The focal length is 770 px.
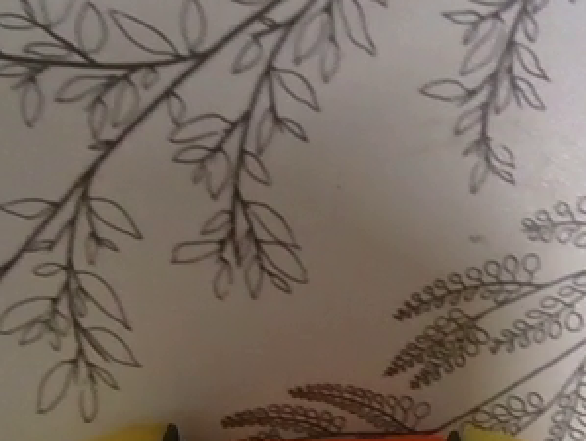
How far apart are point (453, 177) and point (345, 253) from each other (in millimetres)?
15

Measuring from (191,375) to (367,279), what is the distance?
0.97 inches

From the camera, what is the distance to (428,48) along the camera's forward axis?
0.270 feet

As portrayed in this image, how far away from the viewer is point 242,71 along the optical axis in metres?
0.082

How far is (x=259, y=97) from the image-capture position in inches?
3.28

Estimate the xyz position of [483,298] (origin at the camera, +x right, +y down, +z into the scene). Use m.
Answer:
(0.023, 0.009, 0.093)

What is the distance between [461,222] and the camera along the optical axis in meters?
0.089

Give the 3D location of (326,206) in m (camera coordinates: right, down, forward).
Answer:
(0.004, -0.002, 0.088)

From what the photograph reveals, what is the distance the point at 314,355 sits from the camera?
0.094 metres

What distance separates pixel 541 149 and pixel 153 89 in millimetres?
44

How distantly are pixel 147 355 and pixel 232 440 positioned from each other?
1.6cm

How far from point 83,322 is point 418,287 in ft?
0.132

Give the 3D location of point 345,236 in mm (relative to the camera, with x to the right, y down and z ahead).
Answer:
(6, 2, 89)

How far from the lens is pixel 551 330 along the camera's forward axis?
9.4 centimetres

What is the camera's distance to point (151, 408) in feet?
0.314

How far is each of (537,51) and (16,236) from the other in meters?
0.062

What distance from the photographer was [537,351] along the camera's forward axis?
0.095m

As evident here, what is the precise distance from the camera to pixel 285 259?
0.295 feet
